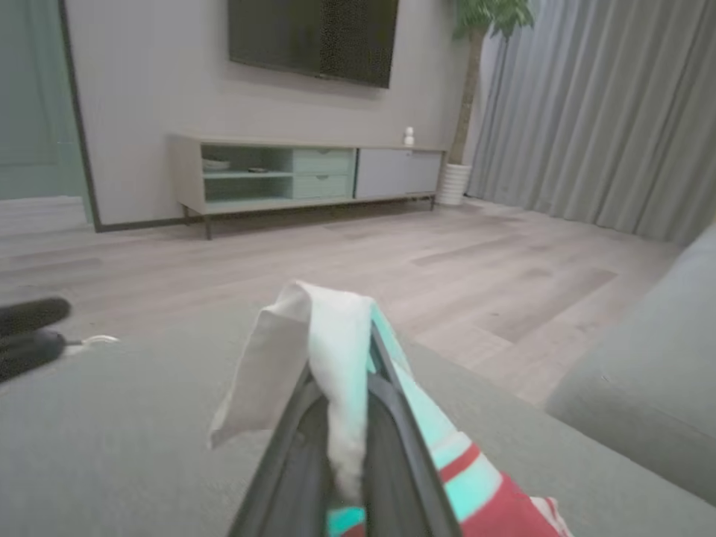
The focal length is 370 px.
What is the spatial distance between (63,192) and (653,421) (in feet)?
10.913

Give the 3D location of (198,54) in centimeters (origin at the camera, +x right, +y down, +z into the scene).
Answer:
(-83.8, -112.6, 197.2)

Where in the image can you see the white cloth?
[328, 335]

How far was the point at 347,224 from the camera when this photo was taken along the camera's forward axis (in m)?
2.491

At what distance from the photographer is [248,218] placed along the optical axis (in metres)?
2.383

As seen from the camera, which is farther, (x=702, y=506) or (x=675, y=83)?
(x=675, y=83)

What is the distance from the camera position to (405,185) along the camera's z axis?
9.200ft

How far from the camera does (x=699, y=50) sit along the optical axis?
263.3 centimetres

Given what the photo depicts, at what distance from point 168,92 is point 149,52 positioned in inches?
7.38

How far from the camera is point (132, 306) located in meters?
1.227

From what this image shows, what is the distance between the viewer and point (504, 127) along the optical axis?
12.173ft

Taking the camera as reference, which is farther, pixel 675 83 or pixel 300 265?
pixel 675 83

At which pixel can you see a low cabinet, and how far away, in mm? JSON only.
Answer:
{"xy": [285, 173], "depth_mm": 2121}

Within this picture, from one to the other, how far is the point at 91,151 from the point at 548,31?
11.884 feet

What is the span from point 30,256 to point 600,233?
3647 mm

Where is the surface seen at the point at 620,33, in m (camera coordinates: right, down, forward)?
(2.021, -1.815, 2.956)

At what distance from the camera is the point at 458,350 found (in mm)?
1138

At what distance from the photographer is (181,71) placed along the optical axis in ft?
6.373

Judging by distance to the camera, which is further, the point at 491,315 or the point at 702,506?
the point at 491,315
